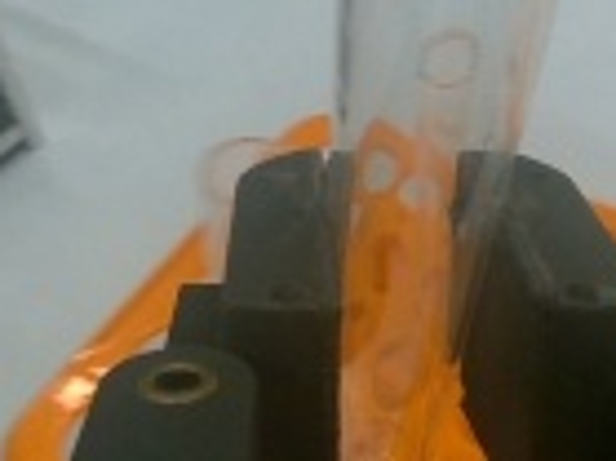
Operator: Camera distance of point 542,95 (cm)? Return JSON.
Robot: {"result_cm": 31.8}
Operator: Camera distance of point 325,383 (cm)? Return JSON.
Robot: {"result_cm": 7.9}
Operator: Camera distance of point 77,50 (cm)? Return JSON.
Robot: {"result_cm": 36.6}
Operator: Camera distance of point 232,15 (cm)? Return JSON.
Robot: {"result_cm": 37.1}
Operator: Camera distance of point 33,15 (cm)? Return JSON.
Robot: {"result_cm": 38.6}
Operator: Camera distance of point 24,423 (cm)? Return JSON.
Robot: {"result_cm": 19.8}
